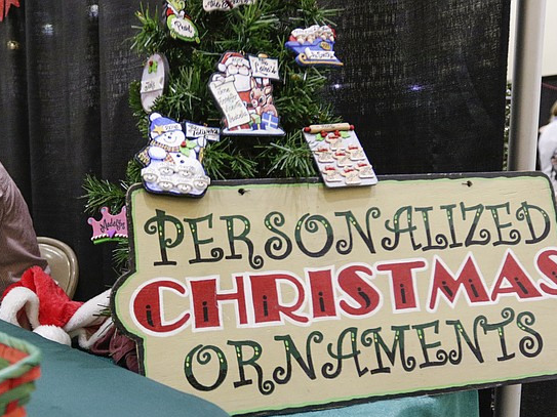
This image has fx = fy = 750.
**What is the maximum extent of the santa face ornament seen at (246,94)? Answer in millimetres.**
105 mm

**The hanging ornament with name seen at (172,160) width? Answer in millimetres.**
85 mm

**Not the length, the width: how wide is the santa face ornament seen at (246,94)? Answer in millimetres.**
73 mm

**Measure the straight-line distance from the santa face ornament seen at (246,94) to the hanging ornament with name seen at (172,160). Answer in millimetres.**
126 mm

